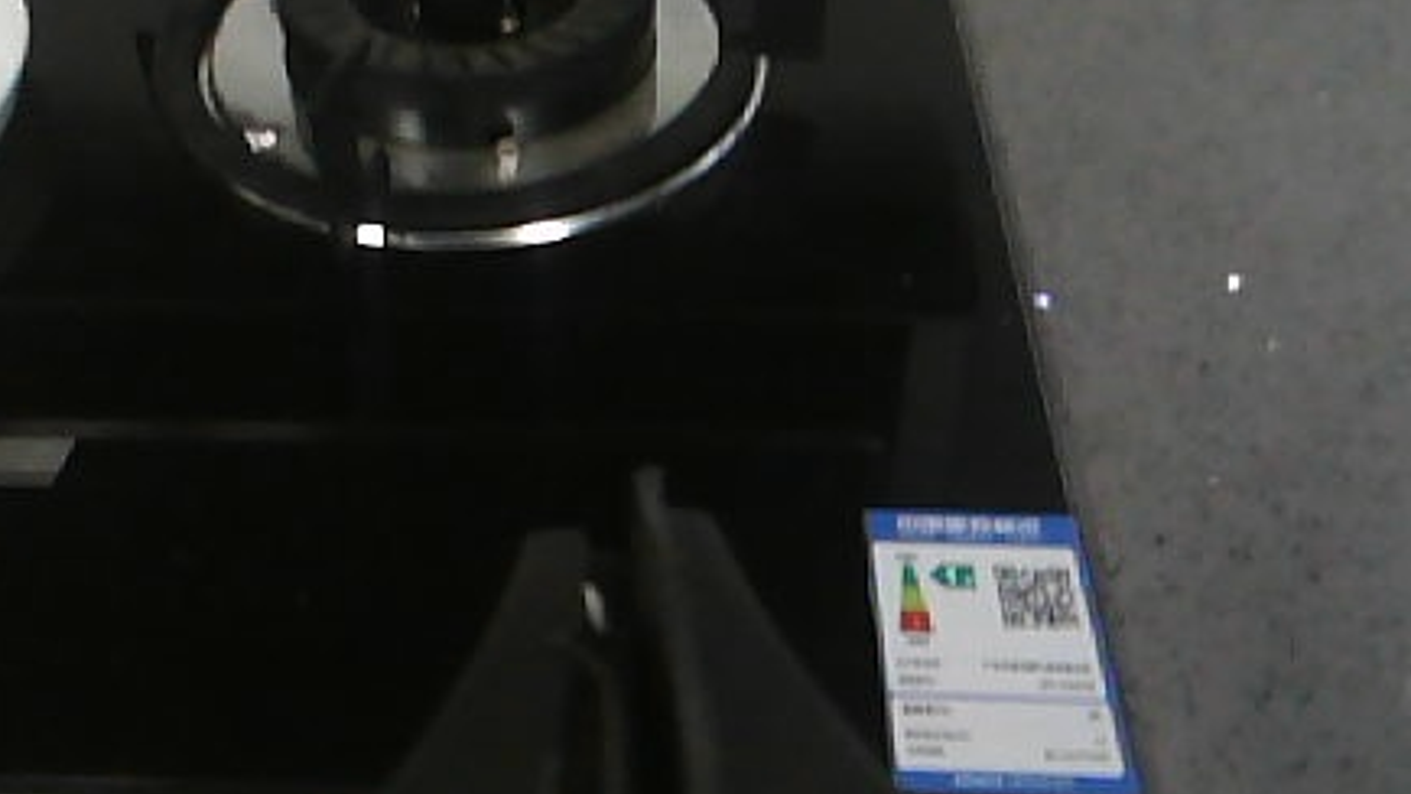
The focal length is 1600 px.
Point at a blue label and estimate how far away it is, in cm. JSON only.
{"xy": [996, 655], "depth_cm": 32.7}
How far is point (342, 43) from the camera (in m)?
0.43
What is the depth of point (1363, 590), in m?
0.35
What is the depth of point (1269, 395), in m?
0.39
